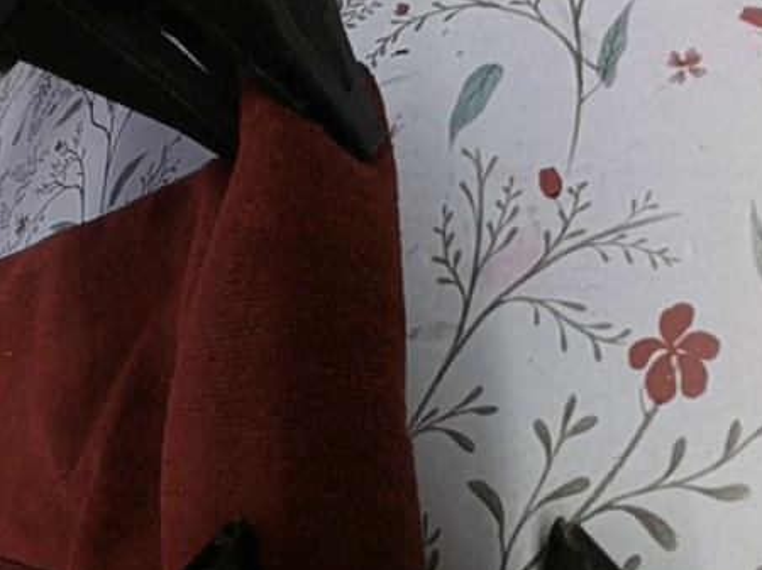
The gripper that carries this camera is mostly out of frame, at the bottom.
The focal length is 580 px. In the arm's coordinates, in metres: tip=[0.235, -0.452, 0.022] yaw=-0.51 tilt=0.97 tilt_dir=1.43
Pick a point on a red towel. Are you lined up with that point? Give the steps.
Red towel: at (188, 359)
Going straight down, the gripper lands at: (402, 550)
Error right in the picture ≈ -0.030 m
Error up in the picture ≈ 0.033 m
Picture right, in the arm's axes = (cos(yaw), sin(yaw)) = (cos(-0.51), sin(-0.51)) = (0.873, -0.488)
Picture up, in the arm's axes = (-sin(yaw), cos(yaw)) = (0.488, 0.873)
Move = error right × picture right + error up × picture up = -0.030 × (0.873, -0.488) + 0.033 × (0.488, 0.873) = (-0.010, 0.043) m
New position = tip + move = (0.235, -0.452) + (-0.010, 0.043) = (0.225, -0.409) m
Length of the move = √((-0.010)² + 0.043²) = 0.044 m
Lined up (within 0.02 m)? 0.044 ≥ 0.02, so no
